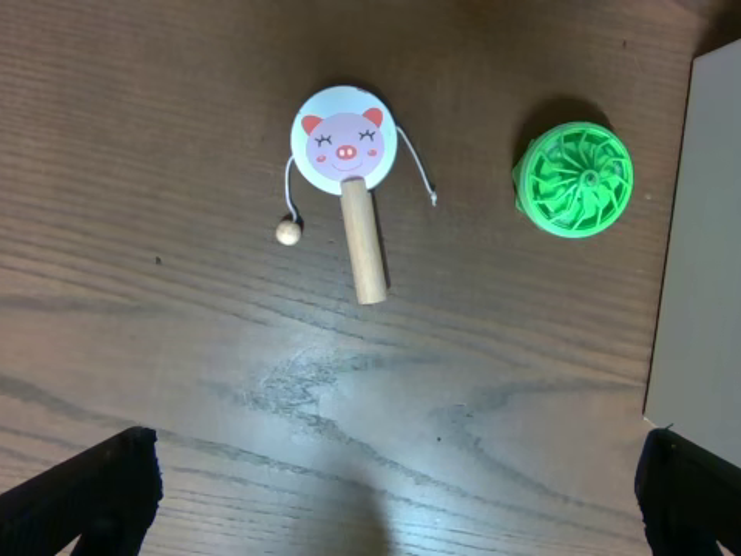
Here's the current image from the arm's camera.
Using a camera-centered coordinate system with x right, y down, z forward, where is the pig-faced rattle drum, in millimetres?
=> (-22, -69, 233)
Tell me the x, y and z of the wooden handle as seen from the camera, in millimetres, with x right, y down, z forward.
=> (-15, -34, 235)
